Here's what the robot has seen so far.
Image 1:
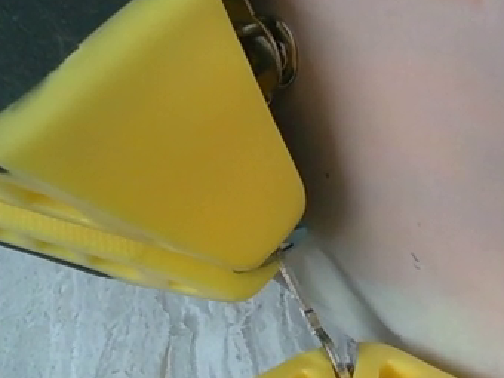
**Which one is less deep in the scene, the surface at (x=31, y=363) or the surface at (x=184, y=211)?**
surface at (x=184, y=211)

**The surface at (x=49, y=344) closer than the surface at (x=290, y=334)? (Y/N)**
N

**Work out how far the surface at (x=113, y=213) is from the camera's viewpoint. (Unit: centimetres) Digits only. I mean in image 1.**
7.2

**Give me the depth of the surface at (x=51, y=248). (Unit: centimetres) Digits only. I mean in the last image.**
11.6

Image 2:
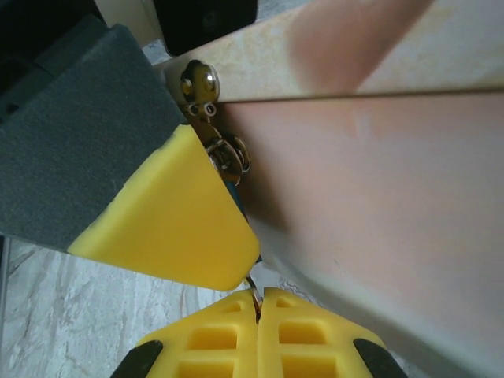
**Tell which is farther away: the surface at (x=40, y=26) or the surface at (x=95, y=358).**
surface at (x=95, y=358)

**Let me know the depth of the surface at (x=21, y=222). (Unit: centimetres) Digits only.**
6.0

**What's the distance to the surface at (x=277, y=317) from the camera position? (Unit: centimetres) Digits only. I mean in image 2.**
7.3

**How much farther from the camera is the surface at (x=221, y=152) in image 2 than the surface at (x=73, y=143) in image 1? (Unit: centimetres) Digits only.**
2.6

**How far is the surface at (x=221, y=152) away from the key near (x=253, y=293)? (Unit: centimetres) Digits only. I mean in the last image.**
4.2

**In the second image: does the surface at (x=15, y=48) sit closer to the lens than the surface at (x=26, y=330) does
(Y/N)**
Y

